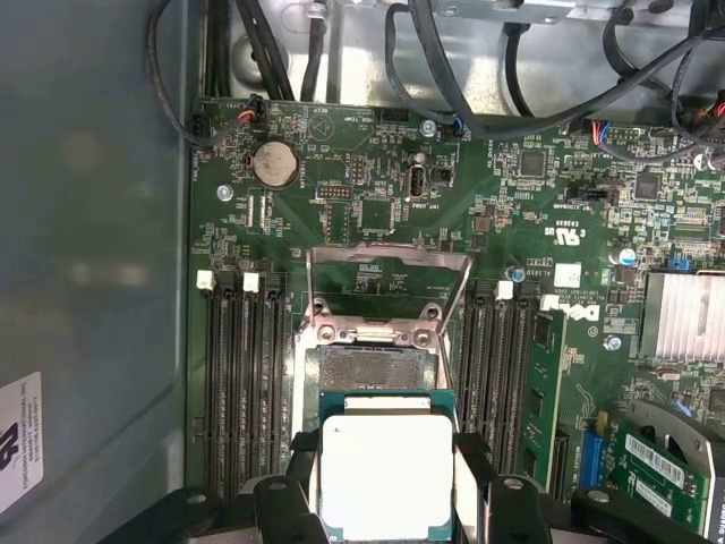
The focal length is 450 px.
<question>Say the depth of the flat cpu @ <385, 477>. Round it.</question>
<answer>14 cm</answer>
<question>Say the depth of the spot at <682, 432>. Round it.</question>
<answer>17 cm</answer>
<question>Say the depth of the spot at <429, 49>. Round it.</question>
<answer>15 cm</answer>
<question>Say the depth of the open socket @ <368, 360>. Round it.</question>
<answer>22 cm</answer>
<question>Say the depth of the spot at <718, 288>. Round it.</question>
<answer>22 cm</answer>
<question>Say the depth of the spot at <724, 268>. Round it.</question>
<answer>23 cm</answer>
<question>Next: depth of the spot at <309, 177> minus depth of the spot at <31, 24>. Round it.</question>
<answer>11 cm</answer>
